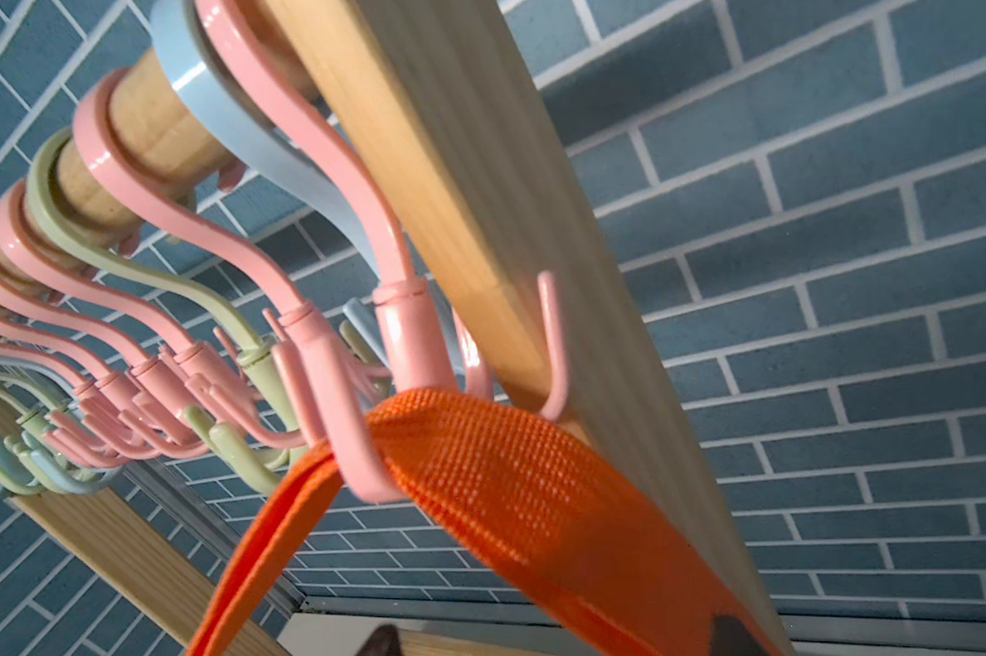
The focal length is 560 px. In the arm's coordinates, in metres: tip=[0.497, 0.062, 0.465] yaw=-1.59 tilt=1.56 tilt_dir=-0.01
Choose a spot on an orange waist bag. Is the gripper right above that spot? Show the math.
Orange waist bag: at (497, 475)
Where the gripper would land: (545, 641)
Offset right in the image ≈ 0.003 m
Offset up in the image ≈ 0.013 m
Image right, in the arm's axes = (cos(yaw), sin(yaw)) = (cos(-1.59), sin(-1.59)) = (-0.019, -1.000)
Image up, in the arm's axes = (-sin(yaw), cos(yaw)) = (1.000, -0.019)
Move = offset right * image right + offset up * image up = 0.003 * (-0.019, -1.000) + 0.013 * (1.000, -0.019) = (0.013, -0.003) m
Goal = tip + move = (0.497, 0.062) + (0.013, -0.003) = (0.510, 0.059) m
Distance to move = sqrt(0.013^2 + (-0.003)^2) = 0.013 m
Lined up (within 0.02 m)? 0.013 < 0.02, so yes
